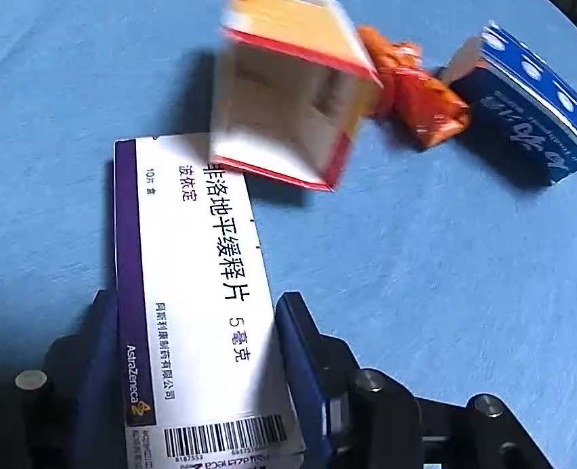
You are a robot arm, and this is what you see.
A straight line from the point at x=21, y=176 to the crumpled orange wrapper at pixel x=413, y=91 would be one hundred seventy-five millimetres long.
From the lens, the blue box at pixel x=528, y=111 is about one hundred seventy-two millimetres away.
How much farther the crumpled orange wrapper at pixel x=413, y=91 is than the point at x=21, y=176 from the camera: forty millimetres.
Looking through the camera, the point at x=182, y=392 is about ninety-nine millimetres away.
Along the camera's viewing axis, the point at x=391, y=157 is one hundred eighty-seven millimetres out.
